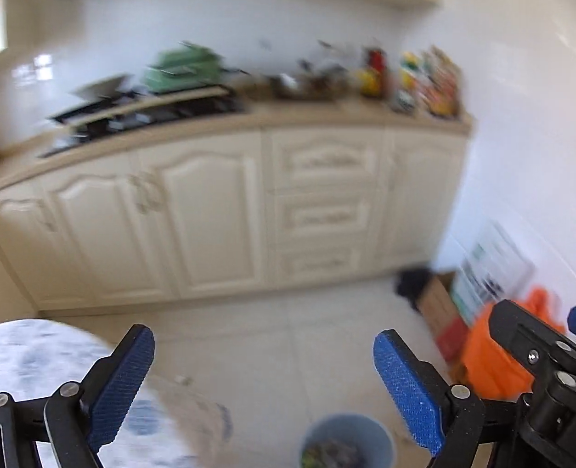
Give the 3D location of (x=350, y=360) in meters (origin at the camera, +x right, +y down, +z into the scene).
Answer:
(0.234, 0.456, 0.968)

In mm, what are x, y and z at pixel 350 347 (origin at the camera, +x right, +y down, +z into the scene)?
(241, 421, 1015)

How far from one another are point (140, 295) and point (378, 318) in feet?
3.324

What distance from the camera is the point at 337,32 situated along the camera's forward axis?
1110 mm

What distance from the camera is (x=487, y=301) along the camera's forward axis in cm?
82.8

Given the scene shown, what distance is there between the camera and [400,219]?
1168 millimetres

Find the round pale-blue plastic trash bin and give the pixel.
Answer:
(347, 458)

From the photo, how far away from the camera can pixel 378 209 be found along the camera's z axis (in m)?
1.114

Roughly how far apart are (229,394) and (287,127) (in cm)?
88.3

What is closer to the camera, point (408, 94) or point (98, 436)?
point (98, 436)

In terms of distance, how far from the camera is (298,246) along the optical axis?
1.138m

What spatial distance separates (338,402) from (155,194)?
91.5 cm

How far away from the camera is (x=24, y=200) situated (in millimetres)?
720

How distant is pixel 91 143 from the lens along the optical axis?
0.711 m

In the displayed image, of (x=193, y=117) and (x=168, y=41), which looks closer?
(x=193, y=117)

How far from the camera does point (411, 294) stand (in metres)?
1.228

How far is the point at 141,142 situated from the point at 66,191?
333mm

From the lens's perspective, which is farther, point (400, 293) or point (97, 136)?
point (400, 293)
